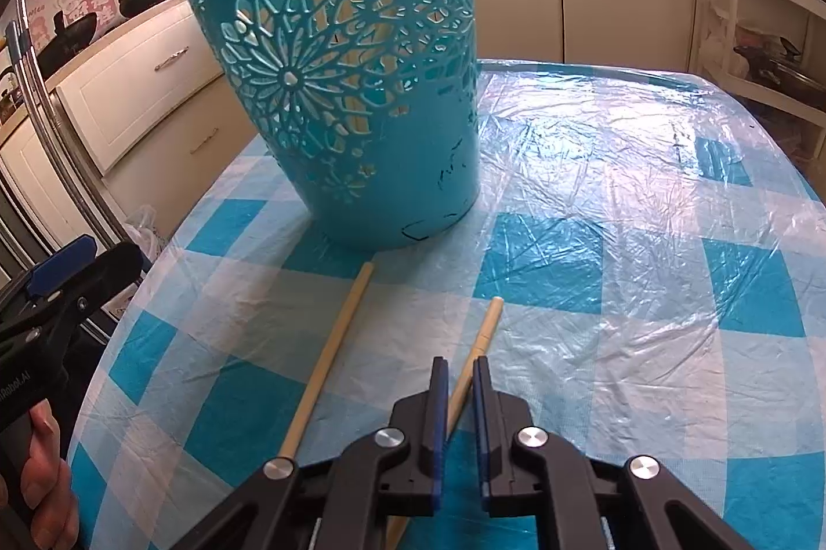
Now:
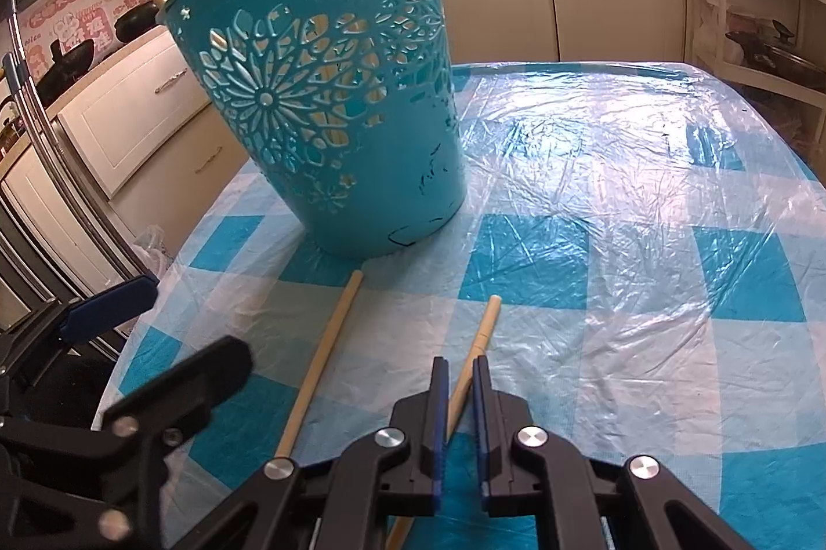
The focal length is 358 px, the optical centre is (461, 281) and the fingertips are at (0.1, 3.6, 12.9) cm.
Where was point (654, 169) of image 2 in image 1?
[665, 179]
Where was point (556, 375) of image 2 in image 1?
[572, 377]
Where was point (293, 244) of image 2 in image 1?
[298, 232]
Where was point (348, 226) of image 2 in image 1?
[361, 217]
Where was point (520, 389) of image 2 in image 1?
[536, 390]
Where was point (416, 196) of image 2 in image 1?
[433, 191]
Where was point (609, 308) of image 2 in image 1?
[623, 313]
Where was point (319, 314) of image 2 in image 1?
[327, 307]
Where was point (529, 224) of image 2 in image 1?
[544, 225]
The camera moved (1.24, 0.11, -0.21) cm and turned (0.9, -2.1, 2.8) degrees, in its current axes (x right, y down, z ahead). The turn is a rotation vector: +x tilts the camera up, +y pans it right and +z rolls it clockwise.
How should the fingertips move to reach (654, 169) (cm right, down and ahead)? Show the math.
Match in image 1: (665, 179)
Lens distortion: too large to triangulate
Depth by eye ≈ 18.4 cm
Right of the camera ≈ 11.5 cm
Down from the camera ≈ -6.7 cm
From the fingertips = (right, down, depth) − fingertips = (11.5, -6.7, 18.4) − (0.1, 3.6, 12.9) = (11.4, -10.3, 5.5) cm
Between the fingers? no
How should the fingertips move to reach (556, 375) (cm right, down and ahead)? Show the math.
Match in image 1: (572, 377)
Lens distortion: small
Corrected for the turn = (572, 377) rotated by (-0.9, 2.1, -2.8) degrees = (592, 378)
Disparity in x = 592 − 556 = 36 px
Pixels from centre = 592 − 461 = 131 px
Depth = (focal length × move right − pixels from centre × move ahead) / disparity = (358 × 1.24 − 131 × (-0.21)) / 36 = (443.92 − (-27.51)) / 36 = 471.43 / 36 = 13.1 cm
Right of the camera ≈ 3.6 cm
Down from the camera ≈ 3.6 cm
From the fingertips = (right, down, depth) − fingertips = (3.6, 3.6, 13.1) − (0.1, 3.6, 12.9) = (3.5, 0.0, 0.2) cm
Between the fingers? maybe
